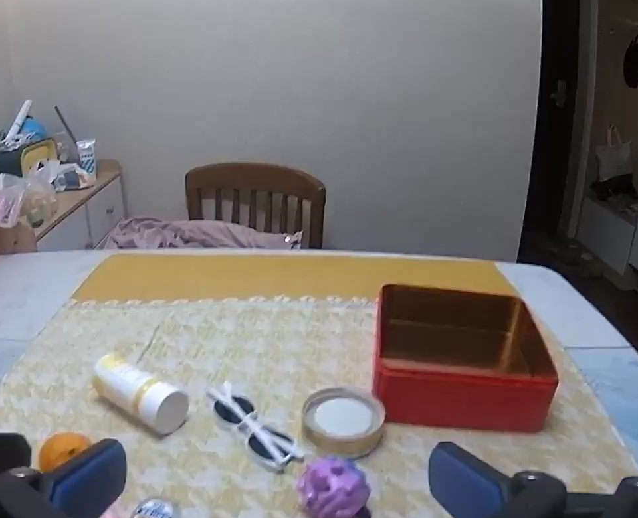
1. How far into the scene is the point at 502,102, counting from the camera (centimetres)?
Approx. 143.5cm
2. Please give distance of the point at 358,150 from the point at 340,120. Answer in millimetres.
Approx. 106mm
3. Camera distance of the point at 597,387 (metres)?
Approx. 0.522m
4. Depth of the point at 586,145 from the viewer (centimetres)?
Approx. 291.9cm
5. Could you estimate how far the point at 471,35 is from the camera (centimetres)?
Approx. 135.2cm
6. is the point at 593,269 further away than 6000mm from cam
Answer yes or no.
No
